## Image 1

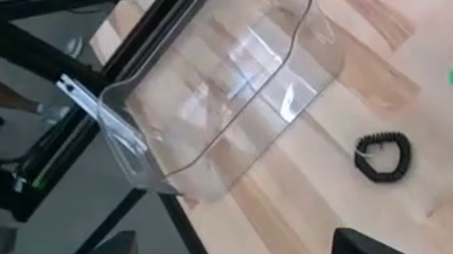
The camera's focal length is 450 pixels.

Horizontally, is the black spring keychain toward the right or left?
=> right
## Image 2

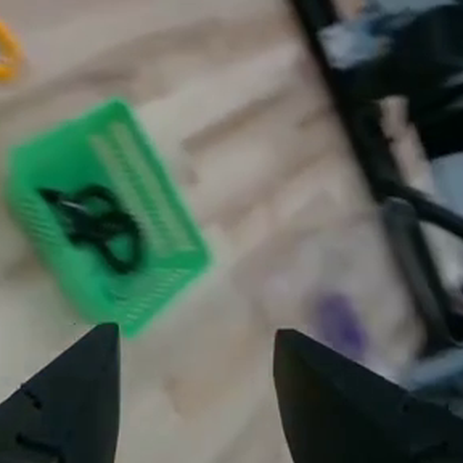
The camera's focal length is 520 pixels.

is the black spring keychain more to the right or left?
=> left
